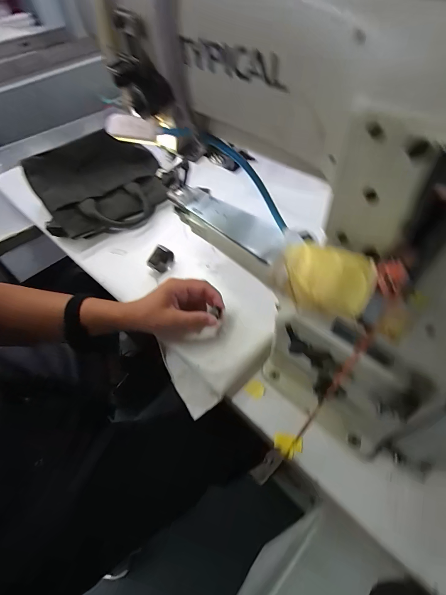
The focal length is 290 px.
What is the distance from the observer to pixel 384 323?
224 millimetres

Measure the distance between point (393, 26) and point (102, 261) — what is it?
0.537m

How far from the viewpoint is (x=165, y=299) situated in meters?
0.420

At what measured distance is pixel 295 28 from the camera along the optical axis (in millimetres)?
163

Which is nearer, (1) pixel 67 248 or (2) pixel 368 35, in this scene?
(2) pixel 368 35

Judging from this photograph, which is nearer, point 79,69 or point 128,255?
point 128,255

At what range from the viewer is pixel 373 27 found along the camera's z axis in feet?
0.449

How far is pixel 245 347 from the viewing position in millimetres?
420

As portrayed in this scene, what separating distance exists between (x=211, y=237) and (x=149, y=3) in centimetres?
22.8

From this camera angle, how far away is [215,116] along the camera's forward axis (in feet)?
0.821

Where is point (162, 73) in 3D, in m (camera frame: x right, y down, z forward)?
(-0.053, -0.197, 0.256)

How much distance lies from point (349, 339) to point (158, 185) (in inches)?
22.03

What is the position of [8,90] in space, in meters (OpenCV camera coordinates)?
(-0.883, -0.852, 1.204)

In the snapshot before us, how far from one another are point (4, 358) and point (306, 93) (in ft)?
2.036

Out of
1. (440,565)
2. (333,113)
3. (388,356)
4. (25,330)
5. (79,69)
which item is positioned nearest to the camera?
(333,113)

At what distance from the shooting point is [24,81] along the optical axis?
1.226 meters

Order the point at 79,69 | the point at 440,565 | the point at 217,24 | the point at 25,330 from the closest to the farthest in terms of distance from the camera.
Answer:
the point at 217,24
the point at 440,565
the point at 25,330
the point at 79,69

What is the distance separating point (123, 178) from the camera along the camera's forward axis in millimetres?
650

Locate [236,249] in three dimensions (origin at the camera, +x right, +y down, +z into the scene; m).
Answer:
(0.017, -0.061, 0.369)

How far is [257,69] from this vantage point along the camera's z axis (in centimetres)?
19.2

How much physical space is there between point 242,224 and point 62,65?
1443 mm

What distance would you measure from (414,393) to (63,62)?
1726 millimetres

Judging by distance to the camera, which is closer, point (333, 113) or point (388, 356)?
point (333, 113)
